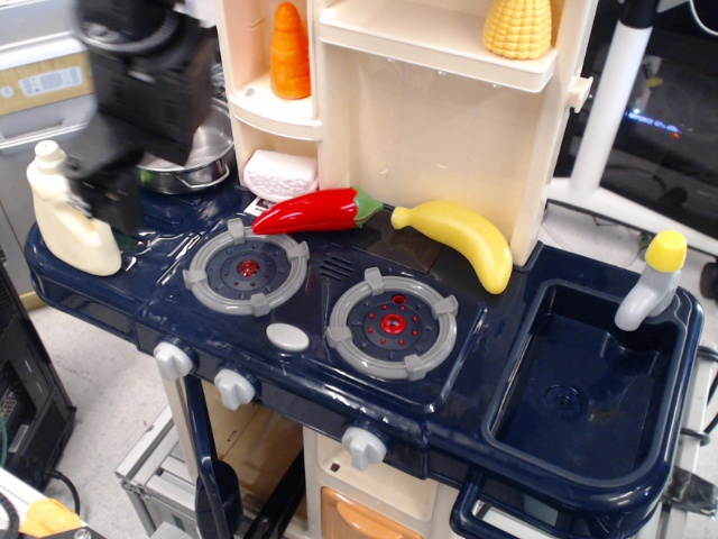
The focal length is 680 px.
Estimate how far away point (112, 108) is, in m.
0.304
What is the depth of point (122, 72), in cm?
28.5
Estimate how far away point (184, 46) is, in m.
0.276
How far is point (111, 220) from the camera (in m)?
0.343
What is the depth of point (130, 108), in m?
0.300
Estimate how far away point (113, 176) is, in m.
0.304
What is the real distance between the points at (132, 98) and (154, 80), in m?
0.018
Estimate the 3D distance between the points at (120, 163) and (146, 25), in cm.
6.9
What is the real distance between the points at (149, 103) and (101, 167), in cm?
3.6
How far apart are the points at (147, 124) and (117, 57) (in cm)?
3.3
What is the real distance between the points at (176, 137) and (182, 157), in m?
0.074
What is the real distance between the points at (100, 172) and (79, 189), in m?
0.012
